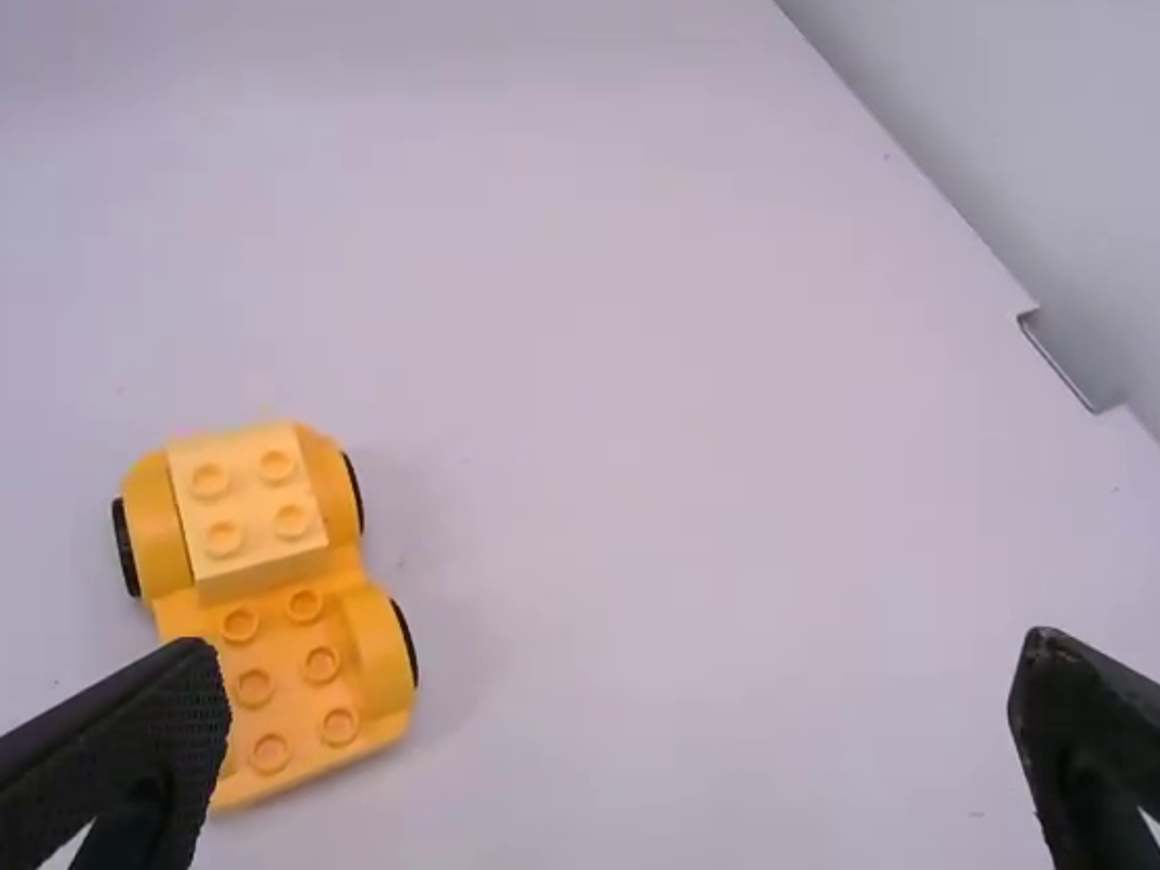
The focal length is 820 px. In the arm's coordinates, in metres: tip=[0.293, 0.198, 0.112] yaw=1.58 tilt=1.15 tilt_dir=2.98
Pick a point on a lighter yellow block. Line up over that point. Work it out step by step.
Lighter yellow block: at (250, 506)
Where the gripper would land: (419, 862)
Gap right in the image: about -0.058 m
Gap up in the image: about 0.071 m
Image right, in the arm's axes = (cos(yaw), sin(yaw)) = (cos(1.58), sin(1.58)) = (-0.009, 1.000)
Image up, in the arm's axes = (-sin(yaw), cos(yaw)) = (-1.000, -0.009)
Move = gap right * image right + gap up * image up = -0.058 * (-0.009, 1.000) + 0.071 * (-1.000, -0.009) = (-0.070, -0.059) m
Goal = tip + move = (0.293, 0.198) + (-0.070, -0.059) = (0.223, 0.139) m
Distance to move = sqrt((-0.070)^2 + (-0.059)^2) = 0.092 m
Lined up before moving (within 0.02 m)? 0.092 >= 0.02, so no
